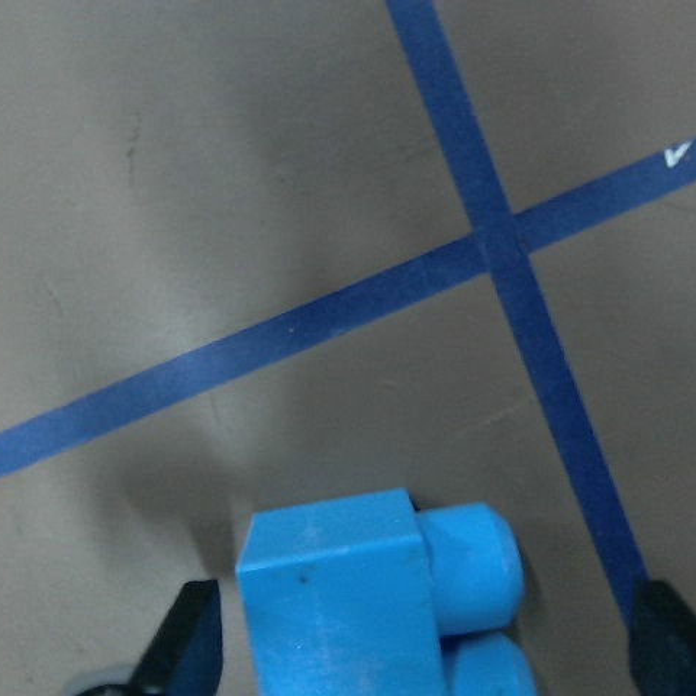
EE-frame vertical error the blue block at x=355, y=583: up 1.4cm
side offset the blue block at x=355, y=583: left 1.7cm
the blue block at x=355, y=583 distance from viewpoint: 13.3cm
